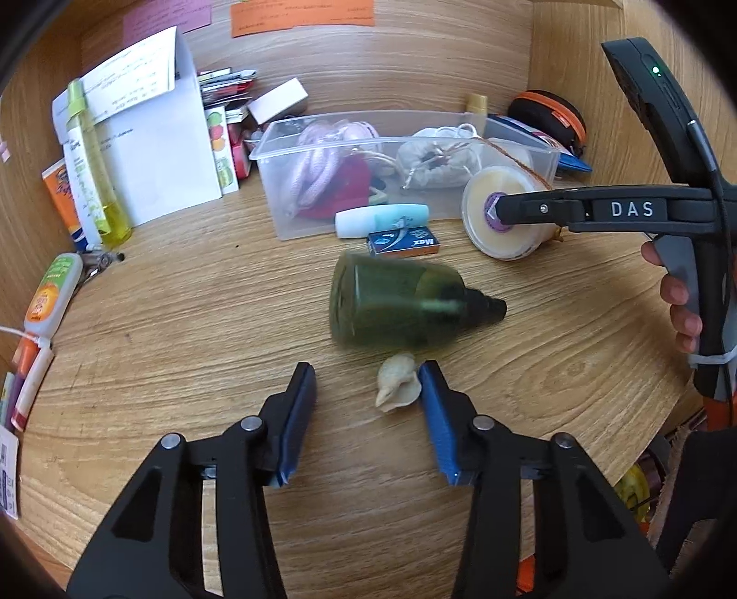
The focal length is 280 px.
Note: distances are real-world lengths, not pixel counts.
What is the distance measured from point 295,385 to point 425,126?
0.334 metres

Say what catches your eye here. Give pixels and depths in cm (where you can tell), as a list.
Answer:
- green bottle [406, 309]: 11.0 cm
- white-and-teal tube [381, 220]: 20.2 cm
- clear plastic bin [323, 138]
- wooden desk [184, 332]: 14.8 cm
- blue matchbox [403, 243]: 19.6 cm

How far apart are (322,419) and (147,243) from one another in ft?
0.882

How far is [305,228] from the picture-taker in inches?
8.22

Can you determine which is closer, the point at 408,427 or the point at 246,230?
the point at 408,427

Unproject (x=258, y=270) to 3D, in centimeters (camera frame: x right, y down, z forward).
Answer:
(-7.7, -1.9, 18.8)

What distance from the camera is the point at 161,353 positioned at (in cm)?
13.6

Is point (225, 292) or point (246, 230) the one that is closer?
point (225, 292)

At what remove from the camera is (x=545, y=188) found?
0.523 ft

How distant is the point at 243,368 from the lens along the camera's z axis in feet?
0.434

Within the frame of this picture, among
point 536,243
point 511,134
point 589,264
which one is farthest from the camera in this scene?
point 511,134

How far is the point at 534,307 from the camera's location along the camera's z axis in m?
0.159

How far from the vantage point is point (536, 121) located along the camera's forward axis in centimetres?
33.4

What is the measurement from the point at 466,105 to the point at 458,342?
46.8 cm

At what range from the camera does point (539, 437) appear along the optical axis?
0.100 meters

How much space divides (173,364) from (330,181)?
156mm

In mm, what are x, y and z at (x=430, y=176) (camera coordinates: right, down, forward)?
(47, -91, 196)

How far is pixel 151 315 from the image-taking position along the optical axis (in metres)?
0.157
